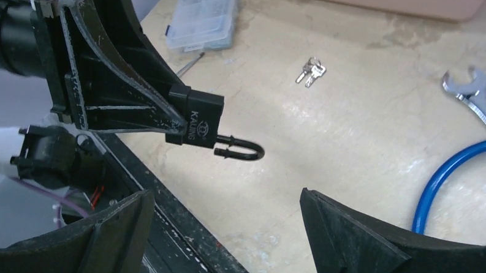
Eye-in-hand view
Q1. Which side of the key @ (x=318, y=69) would you tap to send it away from the middle of the picture, left or right?
A1. left

Q2. Taking the gripper as zero, is the key @ (x=318, y=69)'s sideways error toward the camera's left or right?
A2. right

